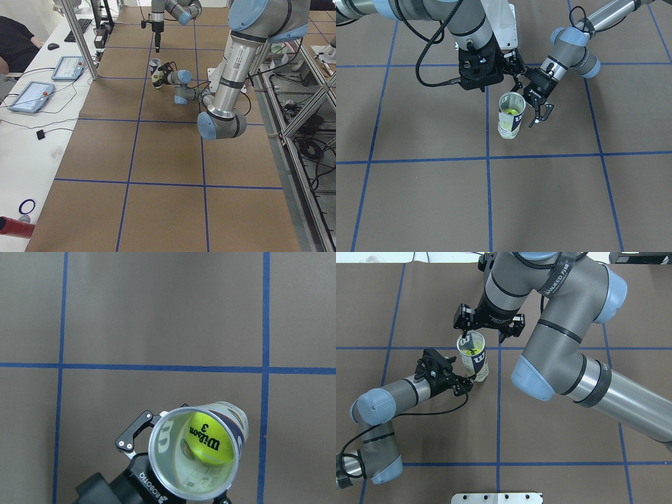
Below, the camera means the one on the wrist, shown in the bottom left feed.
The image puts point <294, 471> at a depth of 14.5 inches.
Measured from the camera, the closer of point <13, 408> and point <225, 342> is point <225, 342>.
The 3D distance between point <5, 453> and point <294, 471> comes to 24.0 inches.
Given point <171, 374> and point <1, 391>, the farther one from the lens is point <1, 391>.
